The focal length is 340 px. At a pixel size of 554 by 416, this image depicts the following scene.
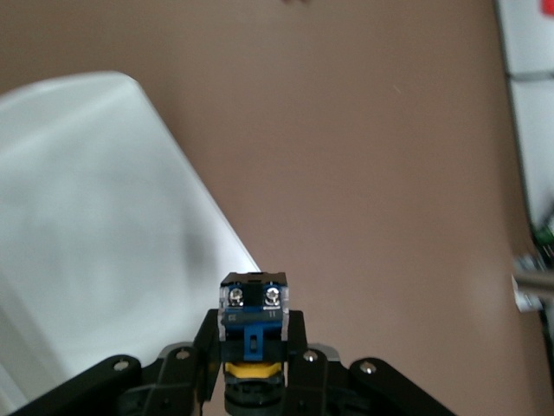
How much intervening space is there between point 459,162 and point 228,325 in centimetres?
48.5

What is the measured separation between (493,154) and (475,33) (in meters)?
0.20

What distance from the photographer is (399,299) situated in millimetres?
487

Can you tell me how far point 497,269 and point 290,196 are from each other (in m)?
0.33

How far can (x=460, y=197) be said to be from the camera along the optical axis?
50.1 centimetres

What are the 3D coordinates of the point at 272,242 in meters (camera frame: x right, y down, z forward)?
(-0.010, 0.046, 0.468)

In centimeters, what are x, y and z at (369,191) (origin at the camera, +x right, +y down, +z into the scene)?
(13.0, -2.5, 48.6)

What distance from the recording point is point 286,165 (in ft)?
1.57

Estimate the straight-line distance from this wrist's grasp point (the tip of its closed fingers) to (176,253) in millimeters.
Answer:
185

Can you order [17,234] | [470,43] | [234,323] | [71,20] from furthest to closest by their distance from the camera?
1. [470,43]
2. [71,20]
3. [17,234]
4. [234,323]

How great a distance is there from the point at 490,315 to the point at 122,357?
0.54 meters

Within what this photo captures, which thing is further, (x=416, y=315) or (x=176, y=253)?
(x=416, y=315)

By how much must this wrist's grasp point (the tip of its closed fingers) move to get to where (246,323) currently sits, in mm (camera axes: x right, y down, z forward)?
(-3, -13, -26)

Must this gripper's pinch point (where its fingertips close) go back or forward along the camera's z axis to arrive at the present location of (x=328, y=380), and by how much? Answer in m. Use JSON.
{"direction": "back", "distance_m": 0.055}

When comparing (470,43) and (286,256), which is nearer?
(286,256)

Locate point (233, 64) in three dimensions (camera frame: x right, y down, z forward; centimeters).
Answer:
(-6.6, -20.9, 48.3)

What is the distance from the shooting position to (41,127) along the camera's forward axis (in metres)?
0.30

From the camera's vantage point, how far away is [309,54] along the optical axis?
49.5 centimetres

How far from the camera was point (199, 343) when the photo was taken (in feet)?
0.42

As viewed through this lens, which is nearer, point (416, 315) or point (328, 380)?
point (328, 380)

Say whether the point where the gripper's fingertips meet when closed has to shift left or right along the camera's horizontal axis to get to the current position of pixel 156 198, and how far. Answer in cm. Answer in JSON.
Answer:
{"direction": "left", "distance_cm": 10.8}

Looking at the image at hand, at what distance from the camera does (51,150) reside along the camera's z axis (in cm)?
31.1

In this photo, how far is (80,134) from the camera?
1.038 feet

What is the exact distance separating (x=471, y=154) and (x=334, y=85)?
23.5 cm

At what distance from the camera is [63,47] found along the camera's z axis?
448 mm

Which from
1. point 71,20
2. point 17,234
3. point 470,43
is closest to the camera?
point 17,234

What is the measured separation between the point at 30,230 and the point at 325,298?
1.164 feet
